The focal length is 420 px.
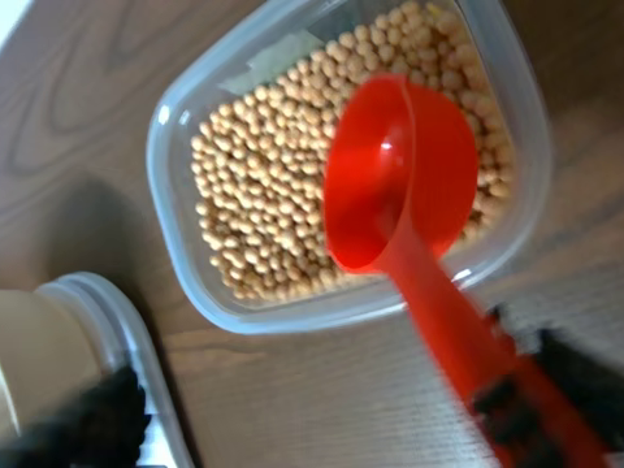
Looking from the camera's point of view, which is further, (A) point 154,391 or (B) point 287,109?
(A) point 154,391

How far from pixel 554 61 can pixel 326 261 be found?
0.13 meters

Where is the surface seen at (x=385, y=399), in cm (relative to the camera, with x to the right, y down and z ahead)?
(4.0, 9.0, 22.7)

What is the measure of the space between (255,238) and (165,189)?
0.05 metres

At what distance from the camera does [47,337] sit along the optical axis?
27.4 cm

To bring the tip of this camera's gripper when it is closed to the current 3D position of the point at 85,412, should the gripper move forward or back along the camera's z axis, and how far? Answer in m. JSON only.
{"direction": "back", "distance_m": 0.019}

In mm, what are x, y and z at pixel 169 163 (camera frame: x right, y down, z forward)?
(-66, -33, 198)

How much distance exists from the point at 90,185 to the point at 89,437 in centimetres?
32.1

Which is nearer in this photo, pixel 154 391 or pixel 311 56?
pixel 311 56

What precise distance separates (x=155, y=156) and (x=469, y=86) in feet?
0.45

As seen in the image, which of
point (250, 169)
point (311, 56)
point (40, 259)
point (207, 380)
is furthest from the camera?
point (40, 259)

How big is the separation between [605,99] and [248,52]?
0.465ft

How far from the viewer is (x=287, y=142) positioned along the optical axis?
18.7 cm

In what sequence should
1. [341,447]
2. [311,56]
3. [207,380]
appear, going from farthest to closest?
[207,380] → [341,447] → [311,56]

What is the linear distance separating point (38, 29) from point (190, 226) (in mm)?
305

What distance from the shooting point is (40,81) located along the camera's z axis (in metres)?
0.38

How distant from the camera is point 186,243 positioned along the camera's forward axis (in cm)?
19.8

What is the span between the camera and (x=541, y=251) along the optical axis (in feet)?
0.59

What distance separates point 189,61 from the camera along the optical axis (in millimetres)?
279

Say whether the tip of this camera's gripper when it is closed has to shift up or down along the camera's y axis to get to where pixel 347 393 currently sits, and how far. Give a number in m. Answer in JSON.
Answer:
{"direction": "down", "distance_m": 0.056}

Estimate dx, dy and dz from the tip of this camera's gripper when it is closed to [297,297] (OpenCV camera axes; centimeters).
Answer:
(-0.9, -0.8, 8.5)

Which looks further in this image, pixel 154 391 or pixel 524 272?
pixel 154 391

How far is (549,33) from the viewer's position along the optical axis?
0.17 metres

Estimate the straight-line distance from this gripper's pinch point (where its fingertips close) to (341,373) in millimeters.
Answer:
154

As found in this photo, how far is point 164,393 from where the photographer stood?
1.036 feet

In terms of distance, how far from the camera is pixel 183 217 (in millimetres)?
200

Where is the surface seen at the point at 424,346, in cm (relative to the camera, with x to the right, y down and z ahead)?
(5.7, 5.7, 21.2)
